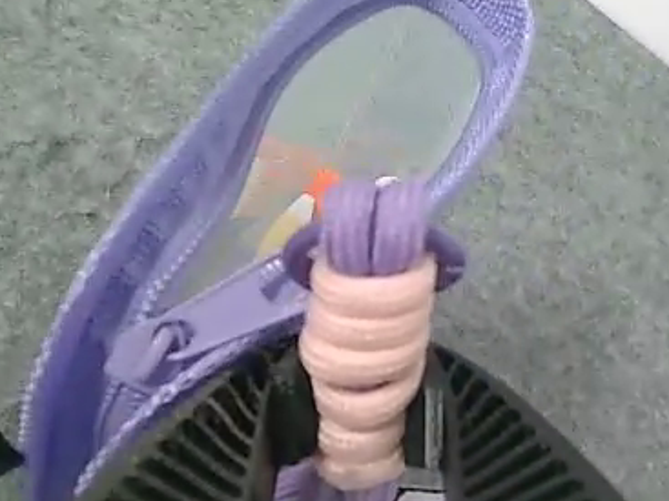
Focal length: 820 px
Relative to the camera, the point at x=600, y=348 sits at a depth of 38 cm.
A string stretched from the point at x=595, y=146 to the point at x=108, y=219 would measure 26 cm.
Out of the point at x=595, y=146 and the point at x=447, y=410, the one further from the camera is the point at x=595, y=146.
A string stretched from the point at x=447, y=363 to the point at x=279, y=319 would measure 3 cm.
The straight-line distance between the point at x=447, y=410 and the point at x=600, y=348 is 29 cm.
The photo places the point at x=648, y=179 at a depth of 44 cm.
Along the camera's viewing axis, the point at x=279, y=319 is 14 cm out.
